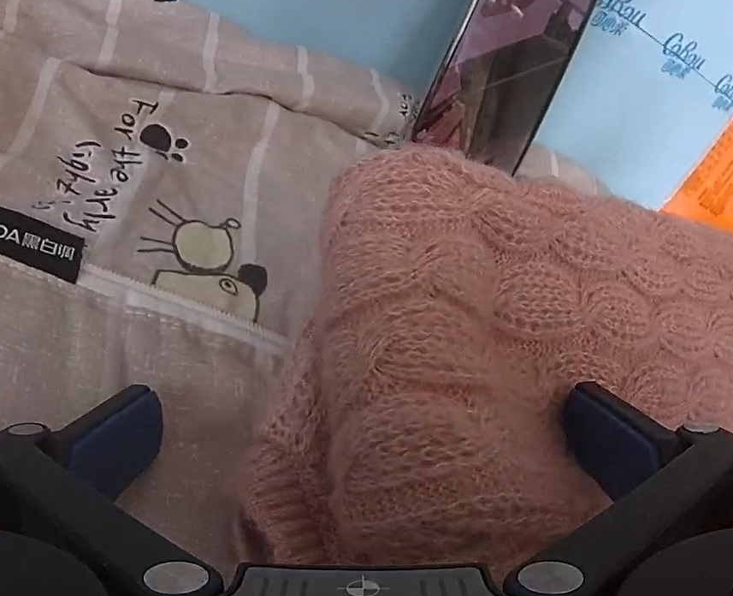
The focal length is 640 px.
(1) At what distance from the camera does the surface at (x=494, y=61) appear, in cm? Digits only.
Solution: 31.7
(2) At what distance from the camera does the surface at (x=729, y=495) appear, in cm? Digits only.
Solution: 8.5
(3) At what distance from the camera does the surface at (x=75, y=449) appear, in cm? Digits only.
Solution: 10.0
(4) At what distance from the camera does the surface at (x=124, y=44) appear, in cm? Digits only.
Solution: 23.6
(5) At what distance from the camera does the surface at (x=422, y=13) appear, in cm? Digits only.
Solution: 31.2
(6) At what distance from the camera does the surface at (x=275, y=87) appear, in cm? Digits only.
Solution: 27.5
